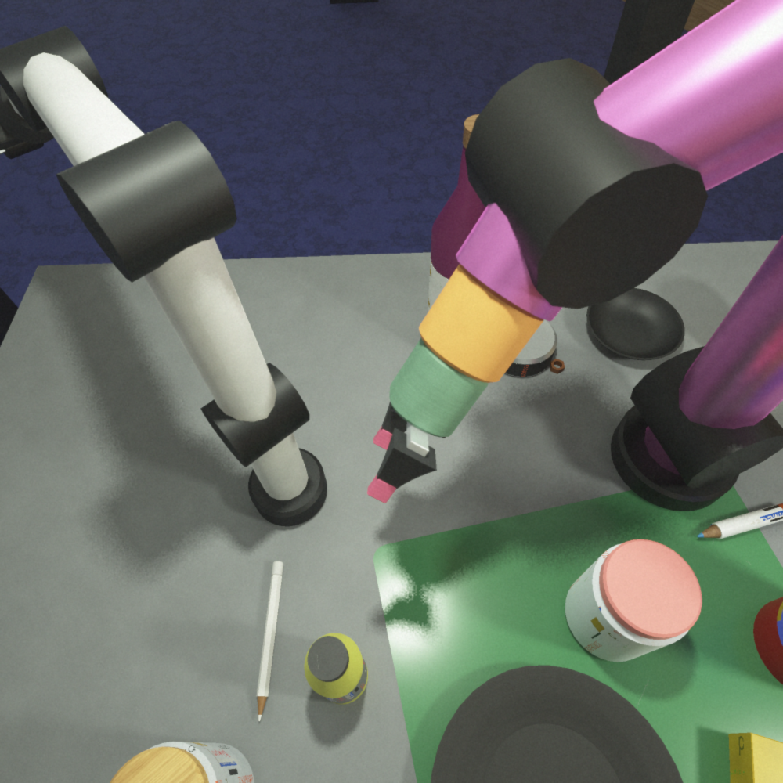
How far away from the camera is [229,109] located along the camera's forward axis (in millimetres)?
2444

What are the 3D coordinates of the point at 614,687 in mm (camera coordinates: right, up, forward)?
(203, -269, 497)

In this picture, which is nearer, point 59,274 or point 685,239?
point 685,239

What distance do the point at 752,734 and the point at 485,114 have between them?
51.5cm

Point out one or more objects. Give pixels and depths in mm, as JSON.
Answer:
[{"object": "bowl", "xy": [636, 325], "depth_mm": 722}, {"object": "jar", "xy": [633, 601], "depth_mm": 425}]

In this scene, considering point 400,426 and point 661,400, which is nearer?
point 400,426

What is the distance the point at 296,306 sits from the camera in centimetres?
75.9

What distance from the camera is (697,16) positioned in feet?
8.775

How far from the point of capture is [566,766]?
46.3cm

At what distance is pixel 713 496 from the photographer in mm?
560

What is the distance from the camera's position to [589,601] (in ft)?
1.503

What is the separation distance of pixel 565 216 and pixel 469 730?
42.7 centimetres

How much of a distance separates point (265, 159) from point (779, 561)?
2.215 m

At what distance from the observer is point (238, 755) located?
0.455m

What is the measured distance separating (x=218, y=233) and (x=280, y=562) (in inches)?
14.06

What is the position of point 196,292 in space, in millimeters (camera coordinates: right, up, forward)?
(-117, 59, 328)

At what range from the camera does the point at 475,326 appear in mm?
329

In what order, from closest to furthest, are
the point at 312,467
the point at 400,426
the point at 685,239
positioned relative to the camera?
the point at 685,239, the point at 400,426, the point at 312,467
